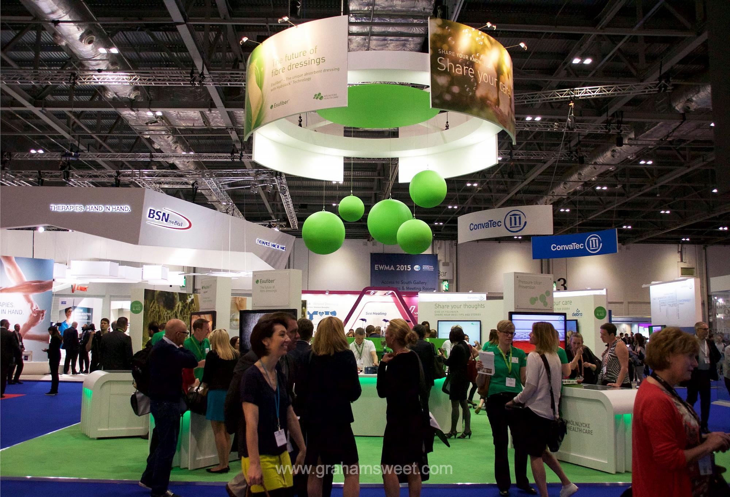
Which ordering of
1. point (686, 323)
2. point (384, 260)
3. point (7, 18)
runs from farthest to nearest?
point (384, 260), point (686, 323), point (7, 18)

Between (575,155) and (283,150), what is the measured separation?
30.0 feet

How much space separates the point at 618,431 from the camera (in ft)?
17.0

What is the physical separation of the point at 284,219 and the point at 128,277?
30.1 ft

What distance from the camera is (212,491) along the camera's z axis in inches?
179

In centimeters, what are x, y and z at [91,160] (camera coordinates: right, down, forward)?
(-739, -237, 1495)

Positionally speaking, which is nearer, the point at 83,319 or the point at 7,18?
the point at 7,18

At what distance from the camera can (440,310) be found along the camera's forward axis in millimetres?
13102

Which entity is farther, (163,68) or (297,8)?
(163,68)

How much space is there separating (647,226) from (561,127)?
44.7ft

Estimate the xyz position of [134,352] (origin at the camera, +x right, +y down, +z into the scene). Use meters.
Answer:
(-4.29, 1.93, 10.27)

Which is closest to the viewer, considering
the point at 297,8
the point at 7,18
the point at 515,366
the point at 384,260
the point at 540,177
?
the point at 515,366

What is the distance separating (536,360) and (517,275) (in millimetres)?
3074

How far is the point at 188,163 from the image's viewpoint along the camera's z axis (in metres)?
13.8

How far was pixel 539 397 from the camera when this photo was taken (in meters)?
4.03

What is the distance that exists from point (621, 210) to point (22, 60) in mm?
18606

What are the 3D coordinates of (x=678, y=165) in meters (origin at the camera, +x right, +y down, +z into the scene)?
(8.41, -2.23, 14.81)

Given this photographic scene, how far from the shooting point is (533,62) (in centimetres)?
1007

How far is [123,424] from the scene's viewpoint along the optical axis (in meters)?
6.74

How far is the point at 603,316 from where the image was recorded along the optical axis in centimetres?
999

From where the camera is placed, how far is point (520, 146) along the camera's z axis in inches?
556

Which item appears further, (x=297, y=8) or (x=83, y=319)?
(x=83, y=319)

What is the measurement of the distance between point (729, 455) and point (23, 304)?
14.3 m
